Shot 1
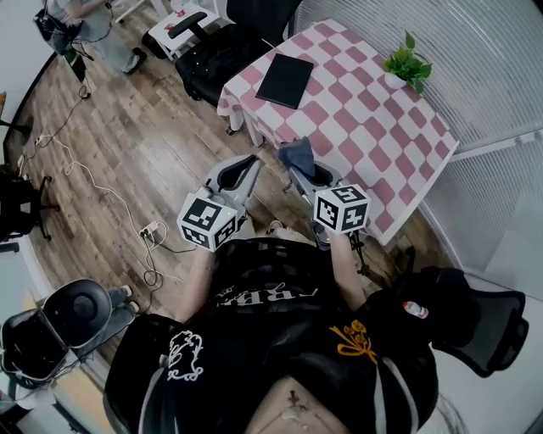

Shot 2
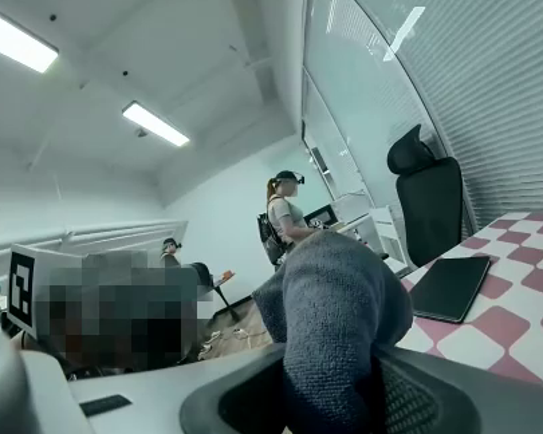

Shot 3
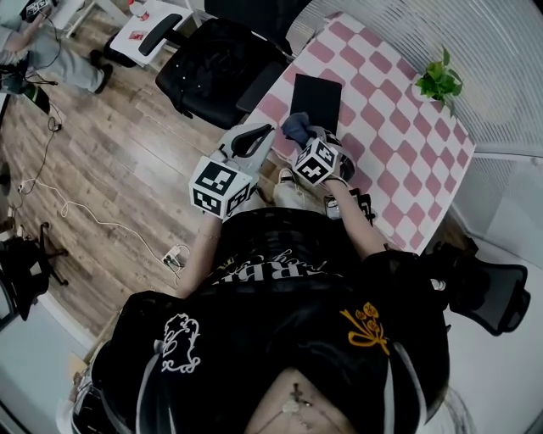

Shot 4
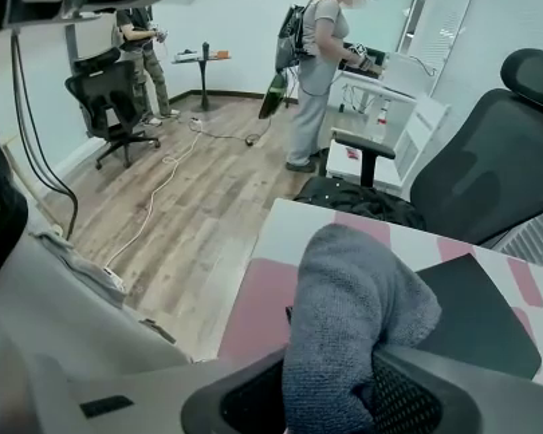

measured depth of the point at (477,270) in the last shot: 0.5 feet
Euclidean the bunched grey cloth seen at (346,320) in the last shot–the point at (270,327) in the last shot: 0.2 feet
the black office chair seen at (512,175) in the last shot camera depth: 0.8 feet
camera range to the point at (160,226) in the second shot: 11.4 feet
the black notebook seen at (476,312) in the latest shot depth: 0.4 feet
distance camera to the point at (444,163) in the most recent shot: 1.7 feet
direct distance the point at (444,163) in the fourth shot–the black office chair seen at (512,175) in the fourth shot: 0.9 feet
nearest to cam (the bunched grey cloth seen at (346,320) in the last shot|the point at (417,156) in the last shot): the bunched grey cloth seen at (346,320) in the last shot
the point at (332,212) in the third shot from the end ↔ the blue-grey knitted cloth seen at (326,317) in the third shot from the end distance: 7.2 feet
